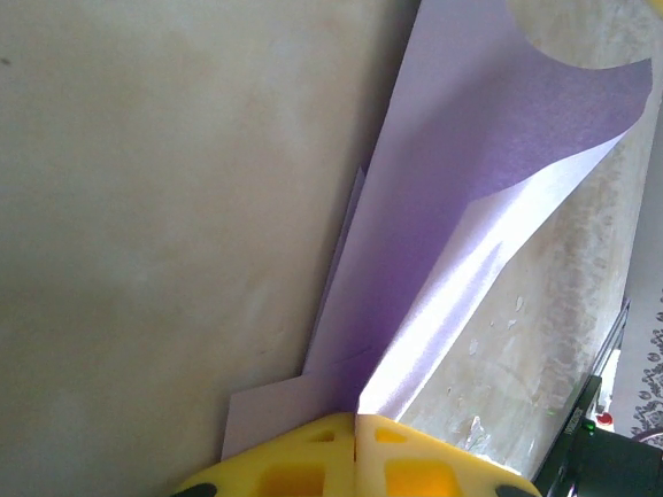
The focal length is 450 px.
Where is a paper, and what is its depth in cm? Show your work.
Position in the image: (498, 127)
Endpoints: (422, 385), (535, 49)
Apparent size = √((535 − 422)² + (385 − 49)²) = 354 px
Actual size ≈ 9.0 cm
Distance = focal length × actual size ÷ apparent size = 450 × 9.0 ÷ 354 = 11.4 cm
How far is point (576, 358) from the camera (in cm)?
34.7
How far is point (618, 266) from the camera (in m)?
0.452
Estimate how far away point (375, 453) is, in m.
0.074
